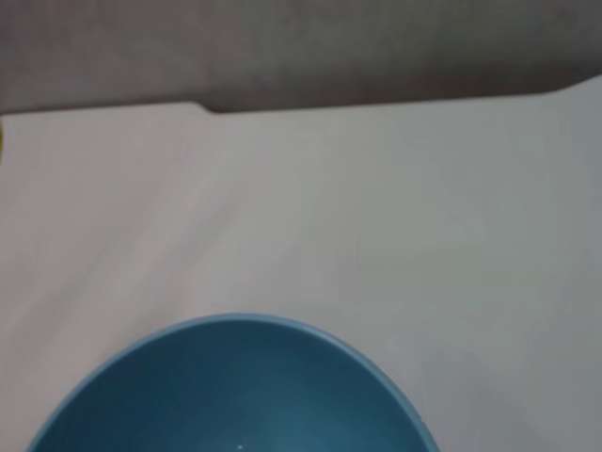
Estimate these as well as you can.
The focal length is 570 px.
Am I right that the spot at pixel 56,355 is closer to the camera than the spot at pixel 87,234, or not?
Answer:
yes
How far does the camera sit from the spot at pixel 337,79 in centimetres? Number only.
Answer:
51.4
Could you tell me how far apart the bare table at 376,208 and the spot at pixel 116,206 really are in centimetres? Number only.
Answer:
21.5
Tell me which of the bare table at 376,208 and the spot at pixel 74,242 sits nearer to the lens.
Answer:
bare table at 376,208
Check which of the spot at pixel 537,209 and the spot at pixel 116,206 is farther from the camera.
Answer:
spot at pixel 116,206
